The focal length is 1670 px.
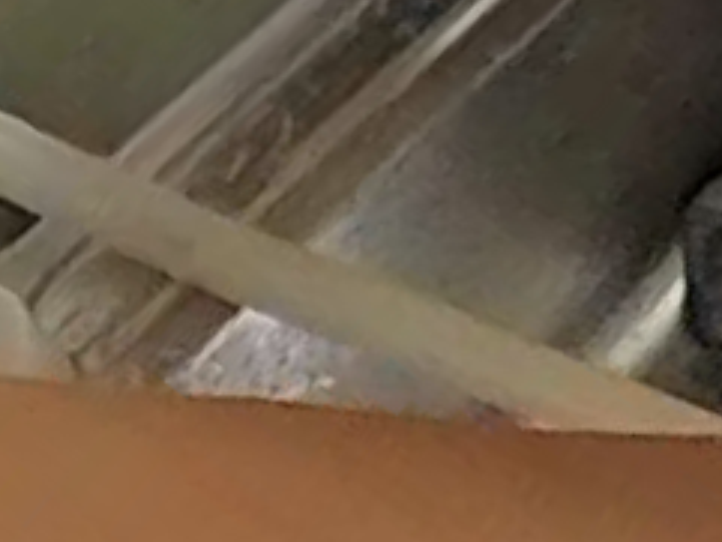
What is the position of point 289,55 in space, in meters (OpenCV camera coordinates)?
(-0.017, -0.052, 0.401)

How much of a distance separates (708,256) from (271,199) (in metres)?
0.275

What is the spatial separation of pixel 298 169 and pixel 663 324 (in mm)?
258

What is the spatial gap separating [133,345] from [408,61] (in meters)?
0.093

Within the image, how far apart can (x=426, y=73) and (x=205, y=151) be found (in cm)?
5.5

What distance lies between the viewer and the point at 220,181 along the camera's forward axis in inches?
15.07

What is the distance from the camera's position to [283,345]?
0.380 m

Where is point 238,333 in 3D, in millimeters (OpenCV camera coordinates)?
(-28, 14, 378)

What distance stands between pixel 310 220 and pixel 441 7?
6.4cm

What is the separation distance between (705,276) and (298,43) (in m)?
0.261

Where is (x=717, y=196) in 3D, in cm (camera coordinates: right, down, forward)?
(12.9, -2.7, 59.5)

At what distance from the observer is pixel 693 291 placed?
612 millimetres

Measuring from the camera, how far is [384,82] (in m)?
0.394

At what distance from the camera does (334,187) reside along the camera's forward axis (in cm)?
38.4

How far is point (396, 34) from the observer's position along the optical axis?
400 millimetres

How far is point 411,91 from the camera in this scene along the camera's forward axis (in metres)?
0.392

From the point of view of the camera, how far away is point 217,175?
1.259ft

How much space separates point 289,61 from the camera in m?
0.401
